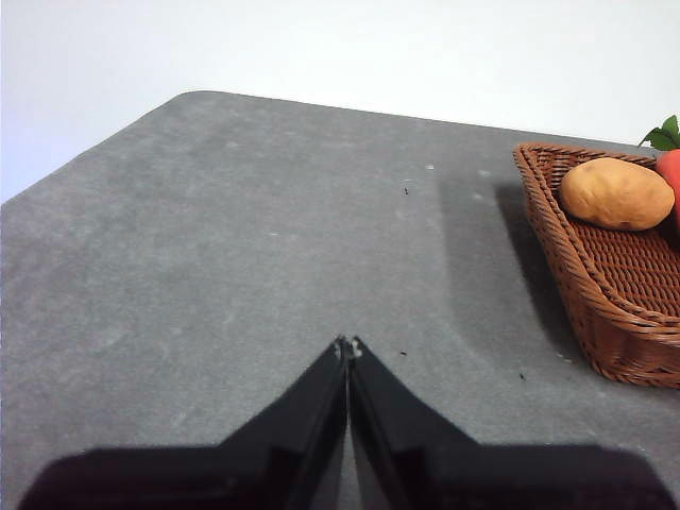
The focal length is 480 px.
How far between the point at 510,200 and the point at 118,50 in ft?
1.95

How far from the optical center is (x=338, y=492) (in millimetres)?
222

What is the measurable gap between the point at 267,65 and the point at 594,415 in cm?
62.6

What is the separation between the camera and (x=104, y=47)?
70.7 cm

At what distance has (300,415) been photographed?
88mm

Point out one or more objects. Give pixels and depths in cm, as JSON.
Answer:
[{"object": "wicker basket", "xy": [595, 287], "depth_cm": 27.5}]

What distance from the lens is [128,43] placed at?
0.70 m

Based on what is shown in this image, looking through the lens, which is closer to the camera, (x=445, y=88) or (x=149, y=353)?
(x=149, y=353)

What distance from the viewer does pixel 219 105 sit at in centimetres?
69.6

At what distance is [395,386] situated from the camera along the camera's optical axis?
3.95 inches

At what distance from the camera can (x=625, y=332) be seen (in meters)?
0.26

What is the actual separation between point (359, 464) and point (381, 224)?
34.2cm

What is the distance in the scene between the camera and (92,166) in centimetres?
47.9

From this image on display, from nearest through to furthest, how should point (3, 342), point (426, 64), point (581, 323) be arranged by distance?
1. point (3, 342)
2. point (581, 323)
3. point (426, 64)

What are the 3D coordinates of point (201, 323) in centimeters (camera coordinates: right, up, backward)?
(-9.3, -4.3, -30.5)

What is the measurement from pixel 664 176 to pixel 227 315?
405 millimetres

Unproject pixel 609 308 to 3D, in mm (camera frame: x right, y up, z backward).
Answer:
(140, -28, -261)

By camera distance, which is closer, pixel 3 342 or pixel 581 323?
pixel 3 342
